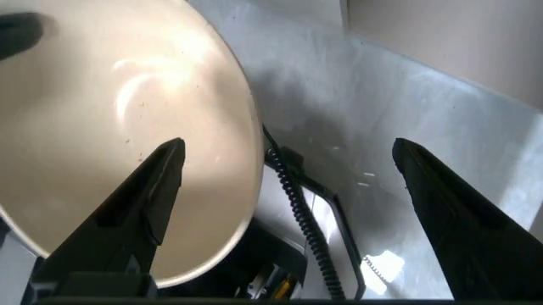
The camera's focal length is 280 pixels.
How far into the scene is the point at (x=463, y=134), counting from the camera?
The camera's distance to the point at (x=463, y=134) comes out to 23.4 in.
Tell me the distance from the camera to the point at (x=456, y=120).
The camera's distance to the point at (x=456, y=120) comes out to 23.5 in.
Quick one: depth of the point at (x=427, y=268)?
Relative to the camera, the point at (x=427, y=268) sits at a depth of 25.1 in.
